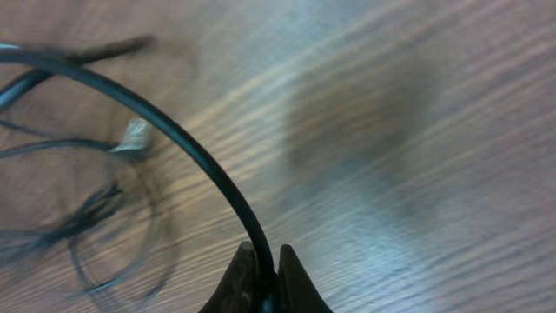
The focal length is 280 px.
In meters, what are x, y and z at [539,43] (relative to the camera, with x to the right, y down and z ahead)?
(0.139, -0.058, 0.147)

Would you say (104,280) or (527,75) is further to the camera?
(104,280)

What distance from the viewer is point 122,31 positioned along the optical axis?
0.186m

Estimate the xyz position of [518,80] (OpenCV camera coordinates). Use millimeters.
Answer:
(133, -41, 153)

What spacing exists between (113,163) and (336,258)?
184mm

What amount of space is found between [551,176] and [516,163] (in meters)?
0.021

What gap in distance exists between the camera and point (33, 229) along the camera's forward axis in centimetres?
25.3

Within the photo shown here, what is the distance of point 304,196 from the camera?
0.196m

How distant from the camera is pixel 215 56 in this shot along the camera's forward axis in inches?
7.07

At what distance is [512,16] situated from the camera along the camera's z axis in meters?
0.146

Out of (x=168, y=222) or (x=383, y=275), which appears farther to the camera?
(x=168, y=222)

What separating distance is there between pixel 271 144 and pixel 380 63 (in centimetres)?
8.3

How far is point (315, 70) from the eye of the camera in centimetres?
17.1

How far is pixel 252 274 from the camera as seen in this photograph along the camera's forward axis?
0.072m

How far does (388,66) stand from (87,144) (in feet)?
0.730

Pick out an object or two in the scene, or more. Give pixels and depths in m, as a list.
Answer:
- silvery plug (133,134): 0.207 m

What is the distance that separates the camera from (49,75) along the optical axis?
0.672ft
